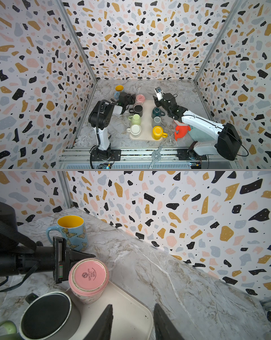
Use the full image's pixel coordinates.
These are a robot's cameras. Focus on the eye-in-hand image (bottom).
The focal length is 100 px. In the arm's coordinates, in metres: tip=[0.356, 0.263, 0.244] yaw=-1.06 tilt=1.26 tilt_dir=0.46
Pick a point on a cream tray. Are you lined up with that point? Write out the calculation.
Cream tray: at (132, 318)
Where the gripper would land if lowered vertically: (118, 338)
Gap right in the image ≈ 0.037 m
Gap up in the image ≈ 0.044 m
Image right, in the arm's axes = (cos(yaw), sin(yaw)) = (cos(-1.06), sin(-1.06)) = (0.489, -0.872)
Image up, in the arm's axes = (-sin(yaw), cos(yaw)) = (0.872, 0.489)
Move = gap right · image right + gap up · image up = 0.037 · (0.489, -0.872) + 0.044 · (0.872, 0.489) = (0.056, -0.011) m
Goal = tip + move = (0.356, 0.263) + (0.056, -0.011) = (0.412, 0.252) m
Distance to move = √(0.056² + (-0.011)²) = 0.057 m
Lined up (within 0.02 m)? 0.057 ≥ 0.02, so no
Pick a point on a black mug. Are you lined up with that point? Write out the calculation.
Black mug: at (45, 315)
Where the gripper would land if lowered vertically: (118, 338)
Gap right in the image ≈ -0.146 m
Gap up in the image ≈ 0.021 m
Image right, in the arm's axes = (cos(yaw), sin(yaw)) = (cos(-1.06), sin(-1.06)) = (0.489, -0.872)
Image up, in the arm's axes = (-sin(yaw), cos(yaw)) = (0.872, 0.489)
Move = gap right · image right + gap up · image up = -0.146 · (0.489, -0.872) + 0.021 · (0.872, 0.489) = (-0.053, 0.138) m
Goal = tip + move = (0.356, 0.263) + (-0.053, 0.138) = (0.303, 0.401) m
Distance to move = √((-0.053)² + 0.138²) = 0.148 m
Lined up (within 0.02 m)? 0.148 ≥ 0.02, so no
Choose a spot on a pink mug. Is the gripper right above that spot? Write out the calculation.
Pink mug: at (89, 279)
Where the gripper would land if lowered vertically: (118, 338)
Gap right in the image ≈ -0.084 m
Gap up in the image ≈ 0.088 m
Image right, in the arm's axes = (cos(yaw), sin(yaw)) = (cos(-1.06), sin(-1.06)) = (0.489, -0.872)
Image up, in the arm's axes = (-sin(yaw), cos(yaw)) = (0.872, 0.489)
Move = gap right · image right + gap up · image up = -0.084 · (0.489, -0.872) + 0.088 · (0.872, 0.489) = (0.036, 0.116) m
Goal = tip + move = (0.356, 0.263) + (0.036, 0.116) = (0.392, 0.379) m
Distance to move = √(0.036² + 0.116²) = 0.121 m
Lined up (within 0.02 m)? 0.121 ≥ 0.02, so no
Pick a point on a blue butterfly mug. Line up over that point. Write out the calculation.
Blue butterfly mug: at (73, 233)
Where the gripper would land if lowered vertically: (118, 338)
Gap right in the image ≈ -0.192 m
Gap up in the image ≈ 0.259 m
Image right, in the arm's axes = (cos(yaw), sin(yaw)) = (cos(-1.06), sin(-1.06)) = (0.489, -0.872)
Image up, in the arm's axes = (-sin(yaw), cos(yaw)) = (0.872, 0.489)
Move = gap right · image right + gap up · image up = -0.192 · (0.489, -0.872) + 0.259 · (0.872, 0.489) = (0.132, 0.294) m
Goal = tip + move = (0.356, 0.263) + (0.132, 0.294) = (0.488, 0.557) m
Distance to move = √(0.132² + 0.294²) = 0.322 m
Lined up before the move (within 0.02 m)? 0.322 ≥ 0.02, so no
